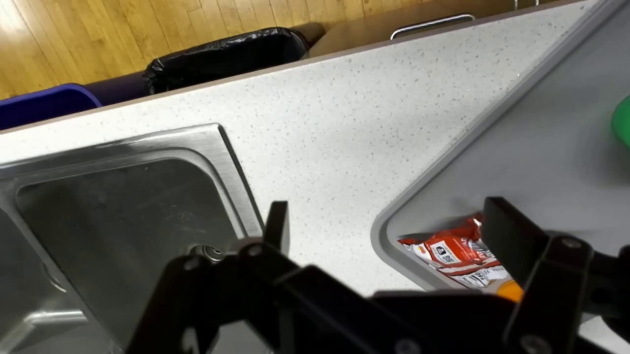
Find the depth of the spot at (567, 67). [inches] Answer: 13.5 in.
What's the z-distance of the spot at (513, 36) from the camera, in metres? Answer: 0.343 m.
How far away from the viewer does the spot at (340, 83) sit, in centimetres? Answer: 39.0 cm.
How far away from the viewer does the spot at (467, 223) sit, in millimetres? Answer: 440 mm.
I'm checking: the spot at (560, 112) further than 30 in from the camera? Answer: No.
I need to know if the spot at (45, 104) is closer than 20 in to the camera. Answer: No.
